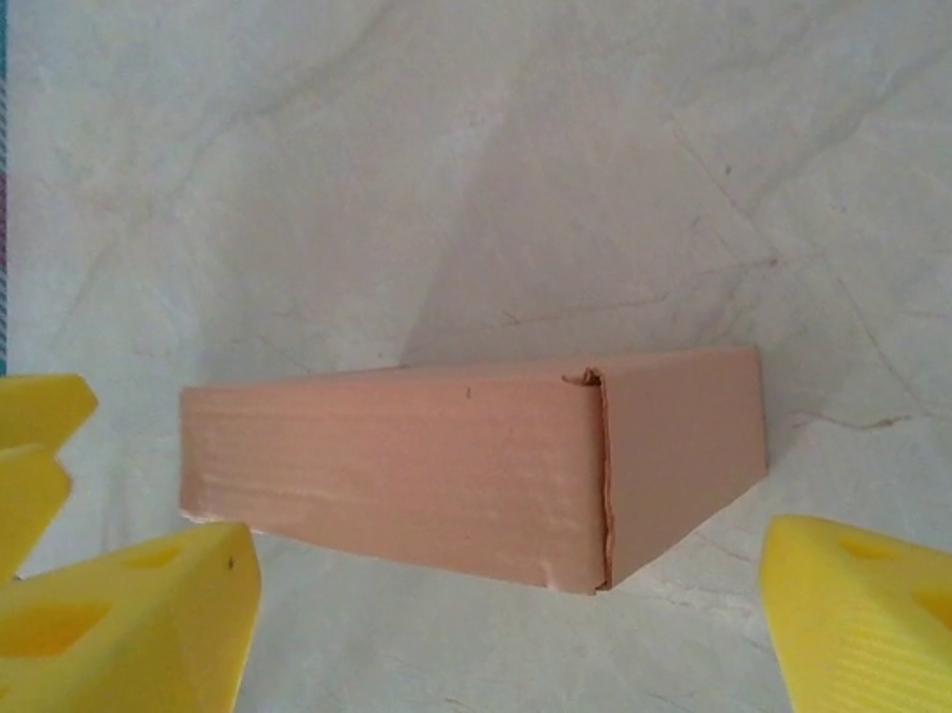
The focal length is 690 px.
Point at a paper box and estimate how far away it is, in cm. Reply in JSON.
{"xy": [541, 473], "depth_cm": 13.2}
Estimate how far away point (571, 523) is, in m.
0.128
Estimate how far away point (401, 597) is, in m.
0.301
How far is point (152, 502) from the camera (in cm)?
43.3
